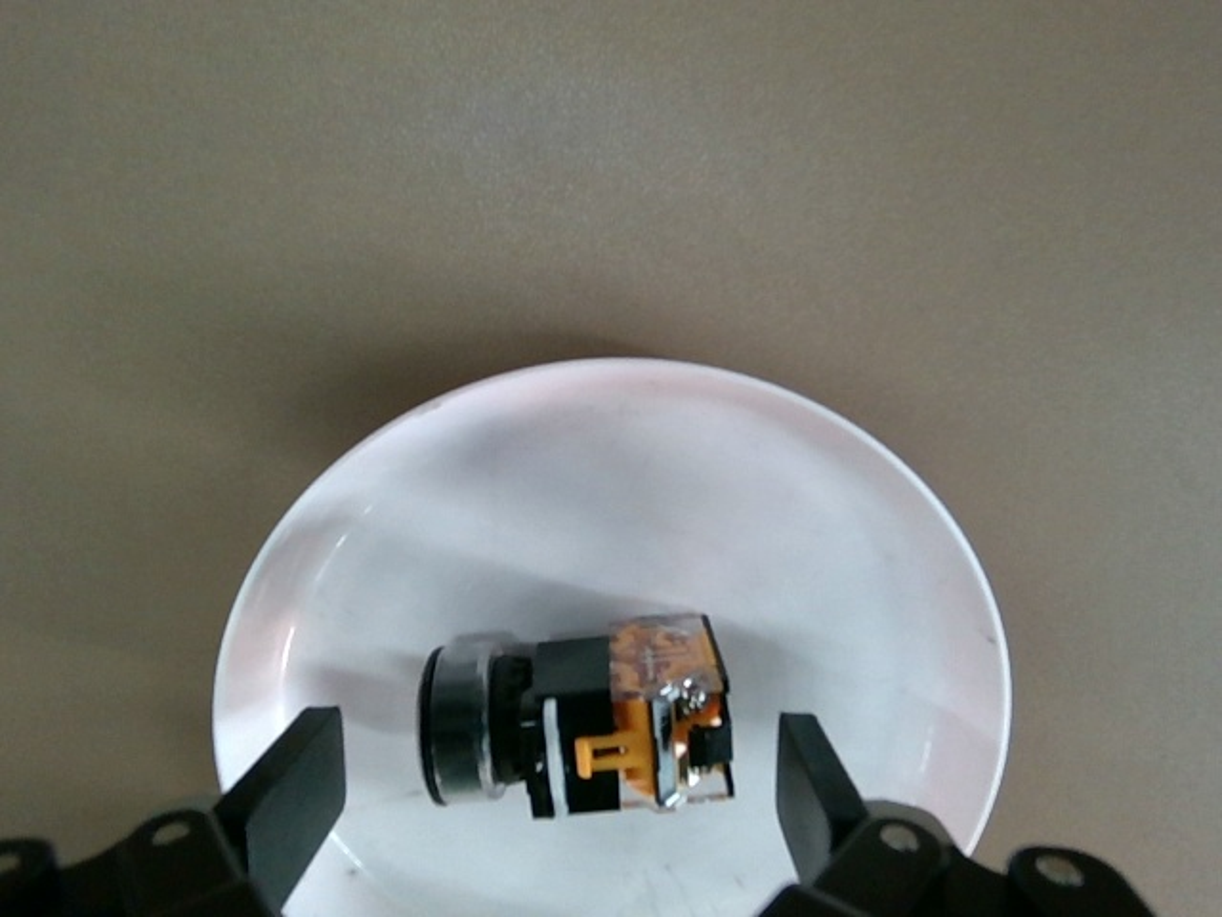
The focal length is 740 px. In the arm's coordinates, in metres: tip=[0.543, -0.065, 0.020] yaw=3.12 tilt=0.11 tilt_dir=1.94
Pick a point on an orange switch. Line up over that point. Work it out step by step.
Orange switch: pixel (632, 747)
Spot straight below the gripper: (566, 730)
Offset right in the picture ≈ 0.014 m
Offset up in the picture ≈ 0.001 m
Picture right, in the arm's axes = (cos(yaw), sin(yaw)) = (cos(3.12), sin(3.12)) = (-1.000, 0.022)
Picture up, in the arm's axes = (-sin(yaw), cos(yaw)) = (-0.022, -1.000)
Move = offset right × picture right + offset up × picture up = 0.014 × (-1.000, 0.022) + 0.001 × (-0.022, -1.000) = (-0.014, -0.001) m
New position = tip + move = (0.543, -0.065) + (-0.014, -0.001) = (0.529, -0.066) m
Distance to move = √((-0.014)² + (-0.001)²) = 0.014 m
Lined up before the move (within 0.02 m)? 0.014 < 0.02, so yes
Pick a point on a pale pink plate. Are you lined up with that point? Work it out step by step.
Pale pink plate: pixel (631, 497)
Spot straight below the gripper: (566, 730)
Offset right in the picture ≈ 0.016 m
Offset up in the picture ≈ 0.048 m
Picture right, in the arm's axes = (cos(yaw), sin(yaw)) = (cos(3.12), sin(3.12)) = (-1.000, 0.022)
Picture up, in the arm's axes = (-sin(yaw), cos(yaw)) = (-0.022, -1.000)
Move = offset right × picture right + offset up × picture up = 0.016 × (-1.000, 0.022) + 0.048 × (-0.022, -1.000) = (-0.017, -0.048) m
New position = tip + move = (0.543, -0.065) + (-0.017, -0.048) = (0.526, -0.113) m
Distance to move = √((-0.017)² + (-0.048)²) = 0.051 m
Lined up (within 0.02 m)? 0.051 ≥ 0.02, so no
